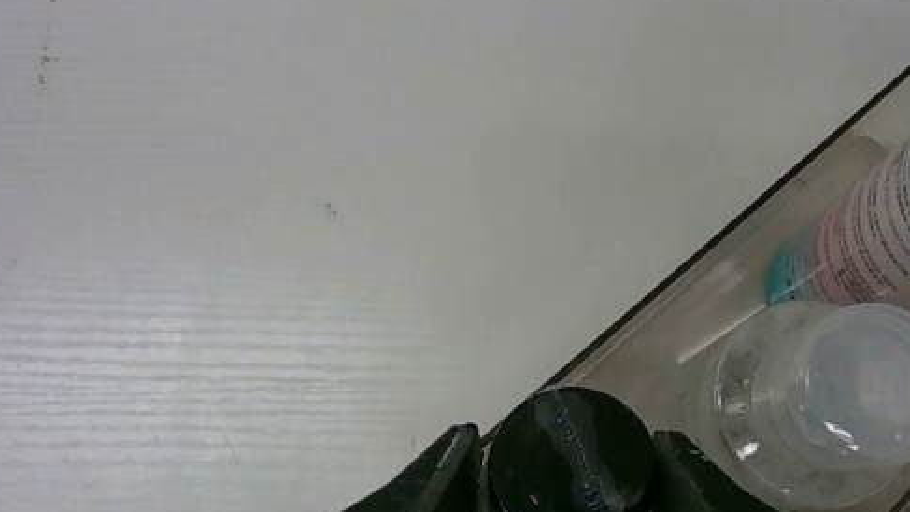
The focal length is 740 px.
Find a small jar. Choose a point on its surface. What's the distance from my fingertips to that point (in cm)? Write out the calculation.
Where the fingertips would meet: at (563, 445), depth ≈ 14.9 cm
Small jar: at (567, 494), depth ≈ 12.6 cm
Forward = object depth − fingertip depth = 12.6 − 14.9 = -2.3 cm
Right of the fingertips ≈ 0.1 cm
Down from the fingertips ≈ 0.5 cm
Total distance = √(forward² + right² + down²) = √((-2.3)² + 0.1² + 0.5²) = 2.4 cm
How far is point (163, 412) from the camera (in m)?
0.21
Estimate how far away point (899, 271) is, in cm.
17.1
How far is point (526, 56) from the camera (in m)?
0.25
